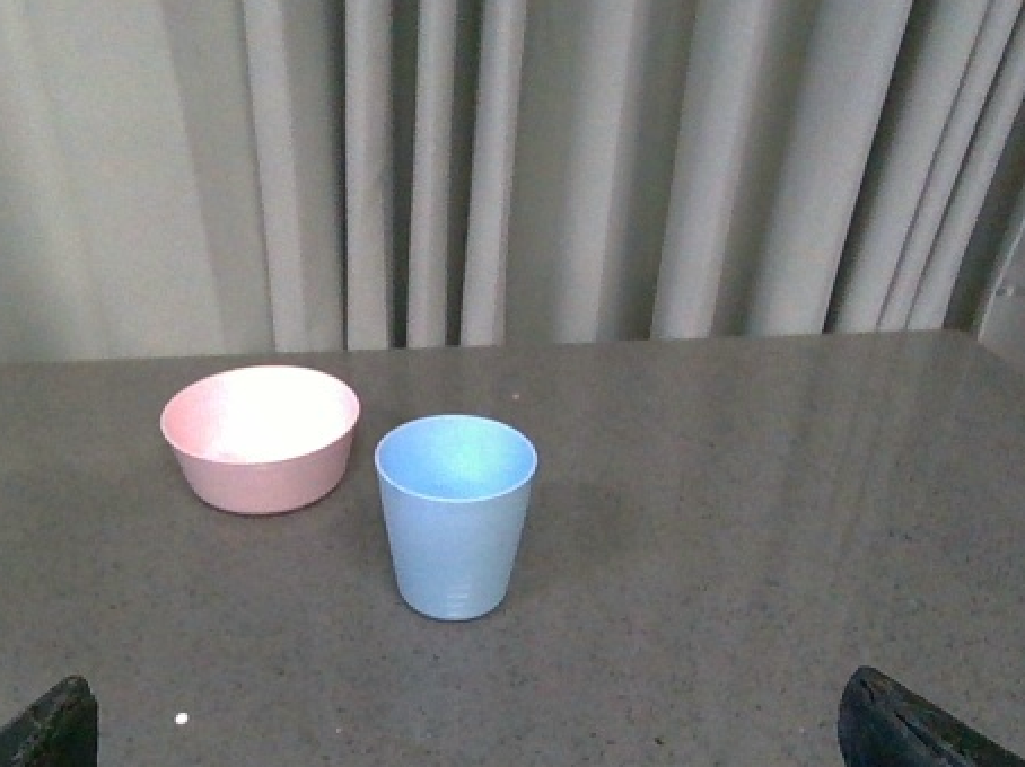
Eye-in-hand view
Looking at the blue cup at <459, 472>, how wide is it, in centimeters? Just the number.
6.5
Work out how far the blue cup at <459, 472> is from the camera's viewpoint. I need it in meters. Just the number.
0.466
